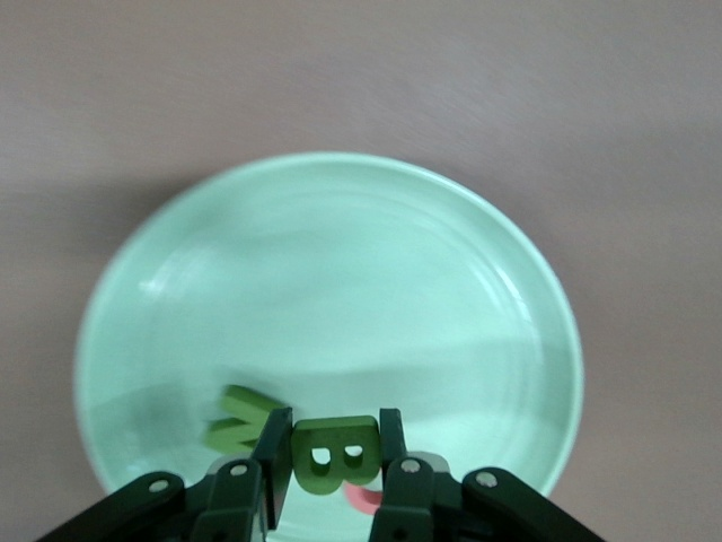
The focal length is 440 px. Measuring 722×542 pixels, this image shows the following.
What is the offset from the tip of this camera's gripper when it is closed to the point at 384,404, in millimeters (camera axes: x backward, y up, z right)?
(-34, 0, 20)

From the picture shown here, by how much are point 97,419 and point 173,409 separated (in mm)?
29

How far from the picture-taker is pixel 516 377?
19.4 cm

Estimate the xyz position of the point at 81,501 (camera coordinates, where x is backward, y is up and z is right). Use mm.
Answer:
(-207, -109, -135)

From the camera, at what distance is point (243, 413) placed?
0.188 metres

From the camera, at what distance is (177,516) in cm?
10.5

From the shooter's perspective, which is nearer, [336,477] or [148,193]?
[336,477]

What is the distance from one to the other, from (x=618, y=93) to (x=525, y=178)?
0.048 metres

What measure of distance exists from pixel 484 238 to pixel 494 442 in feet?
0.321

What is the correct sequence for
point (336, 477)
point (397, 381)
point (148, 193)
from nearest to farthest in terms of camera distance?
point (336, 477), point (148, 193), point (397, 381)

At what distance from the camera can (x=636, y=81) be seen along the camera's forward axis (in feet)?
0.561

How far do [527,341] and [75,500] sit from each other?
223 mm

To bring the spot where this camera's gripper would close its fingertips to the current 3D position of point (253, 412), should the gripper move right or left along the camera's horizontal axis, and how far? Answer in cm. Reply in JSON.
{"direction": "left", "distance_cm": 3.7}

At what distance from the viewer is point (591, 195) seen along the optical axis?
182 mm

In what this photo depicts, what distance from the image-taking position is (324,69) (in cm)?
16.6

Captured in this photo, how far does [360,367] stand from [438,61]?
0.130m

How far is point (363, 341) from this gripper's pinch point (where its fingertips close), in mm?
42

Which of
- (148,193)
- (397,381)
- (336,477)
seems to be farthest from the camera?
(397,381)

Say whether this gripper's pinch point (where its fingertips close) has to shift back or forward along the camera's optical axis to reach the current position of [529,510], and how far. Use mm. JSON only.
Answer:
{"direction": "back", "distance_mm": 68}

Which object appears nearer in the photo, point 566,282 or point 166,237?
point 166,237

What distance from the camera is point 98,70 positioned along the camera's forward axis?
0.163m

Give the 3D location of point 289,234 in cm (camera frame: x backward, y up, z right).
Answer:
(-17.6, 1.5, -3.0)

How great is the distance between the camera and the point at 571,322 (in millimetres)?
165

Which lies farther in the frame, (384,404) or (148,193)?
(384,404)

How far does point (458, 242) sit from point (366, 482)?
0.096 meters

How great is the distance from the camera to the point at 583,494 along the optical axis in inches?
8.58

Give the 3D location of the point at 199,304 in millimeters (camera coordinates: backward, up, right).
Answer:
(-182, -13, -69)
